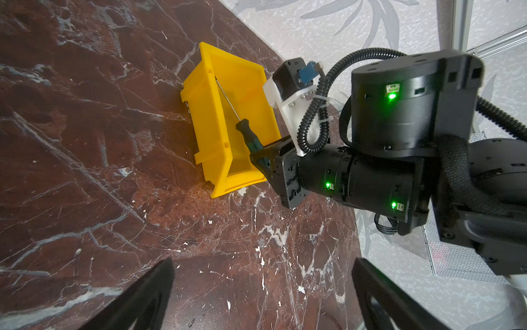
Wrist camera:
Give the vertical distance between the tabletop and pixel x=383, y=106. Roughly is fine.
~0.24 m
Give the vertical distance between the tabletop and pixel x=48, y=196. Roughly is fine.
~0.00 m
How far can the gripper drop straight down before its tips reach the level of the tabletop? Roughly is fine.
~0.18 m
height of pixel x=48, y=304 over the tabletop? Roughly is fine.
~0.00 m
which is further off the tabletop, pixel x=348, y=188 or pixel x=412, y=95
pixel x=412, y=95
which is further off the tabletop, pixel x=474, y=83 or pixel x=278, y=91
pixel x=474, y=83
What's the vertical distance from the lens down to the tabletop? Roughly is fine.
~0.25 m
